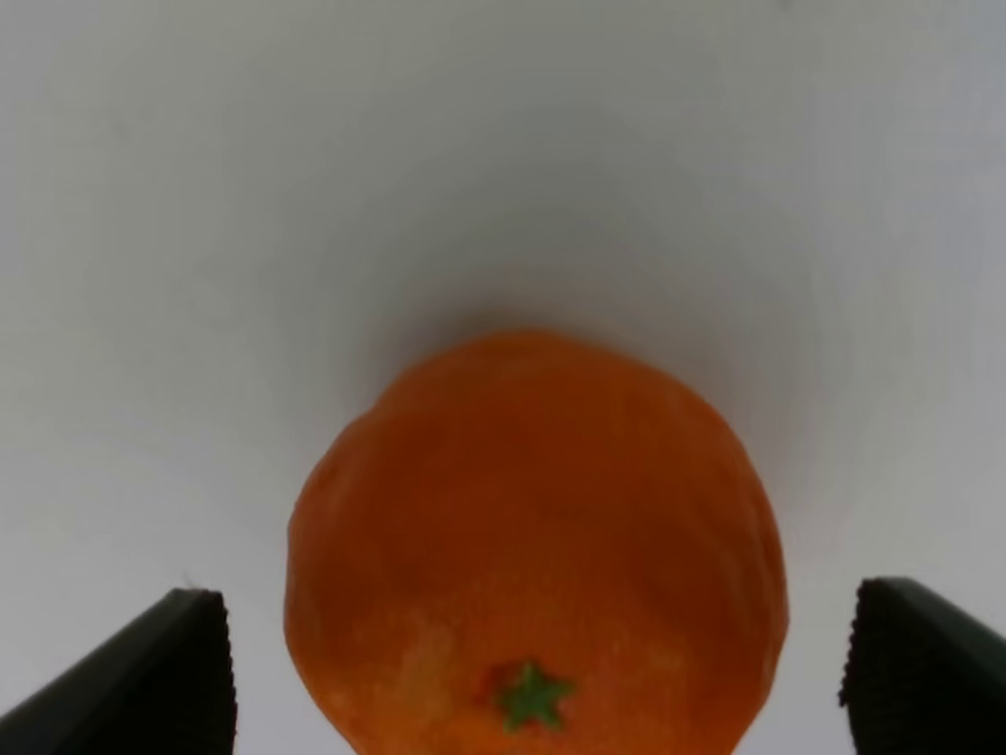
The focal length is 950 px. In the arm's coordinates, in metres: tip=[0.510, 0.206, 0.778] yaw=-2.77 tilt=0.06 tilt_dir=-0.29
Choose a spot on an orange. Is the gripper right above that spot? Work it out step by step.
Orange: pixel (535, 535)
Where the gripper would land: (535, 617)
Error right in the picture ≈ 0.000 m
Error up in the picture ≈ 0.010 m
Picture right, in the arm's axes = (cos(yaw), sin(yaw)) = (cos(-2.77), sin(-2.77)) = (-0.932, -0.363)
Picture up, in the arm's axes = (-sin(yaw), cos(yaw)) = (0.363, -0.932)
Move = error right × picture right + error up × picture up = 0.000 × (-0.932, -0.363) + 0.010 × (0.363, -0.932) = (0.004, -0.009) m
Target = tip + move = (0.510, 0.206) + (0.004, -0.009) = (0.514, 0.197) m
Length of the move = √(0.004² + (-0.009)²) = 0.010 m
Lined up (within 0.02 m)? 0.010 < 0.02, so yes
